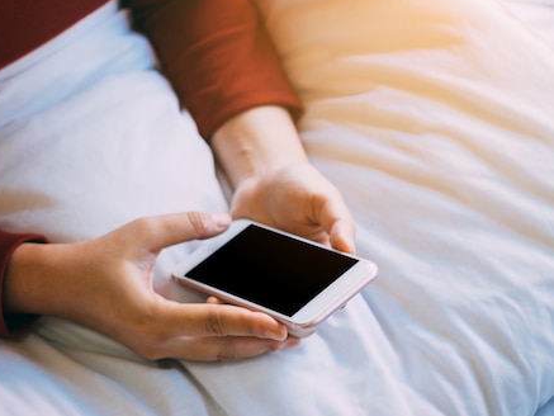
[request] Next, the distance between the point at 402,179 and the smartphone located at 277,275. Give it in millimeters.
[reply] That's roughly 131 millimeters.
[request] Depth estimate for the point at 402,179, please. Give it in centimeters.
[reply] The depth is 90.8 centimeters.
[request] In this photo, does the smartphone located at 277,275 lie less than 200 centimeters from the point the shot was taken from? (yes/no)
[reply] Yes
